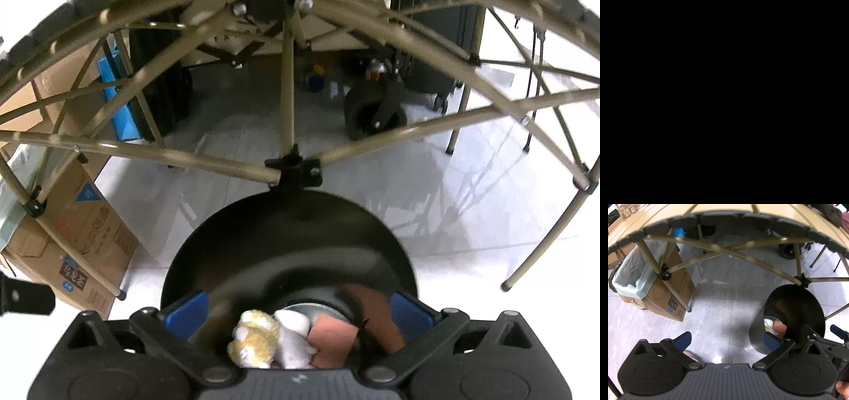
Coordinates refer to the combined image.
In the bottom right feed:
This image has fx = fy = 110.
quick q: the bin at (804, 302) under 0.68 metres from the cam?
Yes.

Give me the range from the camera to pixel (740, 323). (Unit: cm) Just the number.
54

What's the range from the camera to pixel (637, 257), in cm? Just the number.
34

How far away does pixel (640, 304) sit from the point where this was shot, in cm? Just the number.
30

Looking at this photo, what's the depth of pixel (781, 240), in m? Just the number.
0.16

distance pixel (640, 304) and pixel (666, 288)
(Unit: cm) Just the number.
12

